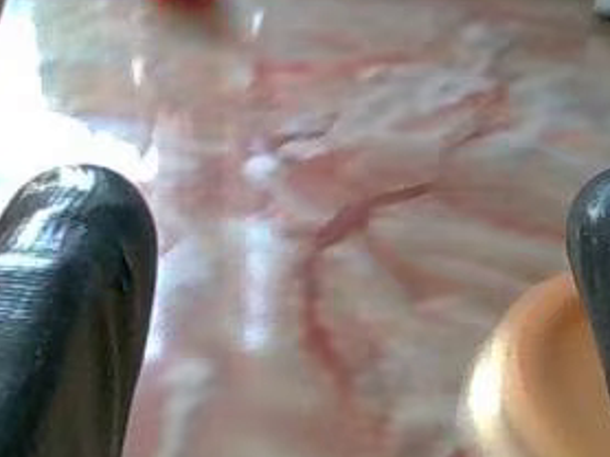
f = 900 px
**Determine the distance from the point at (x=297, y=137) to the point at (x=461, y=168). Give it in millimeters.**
Roughly 84mm in a straight line.

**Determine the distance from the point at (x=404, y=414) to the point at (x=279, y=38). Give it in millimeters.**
Roughly 396mm in a straight line.

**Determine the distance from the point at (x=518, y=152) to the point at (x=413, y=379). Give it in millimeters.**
Roughly 207mm in a straight line.

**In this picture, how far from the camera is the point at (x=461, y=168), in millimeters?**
About 435mm.

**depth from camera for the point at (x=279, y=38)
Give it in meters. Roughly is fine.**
0.61m or so.

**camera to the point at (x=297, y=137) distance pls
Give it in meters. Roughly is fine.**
It's about 0.45m away.

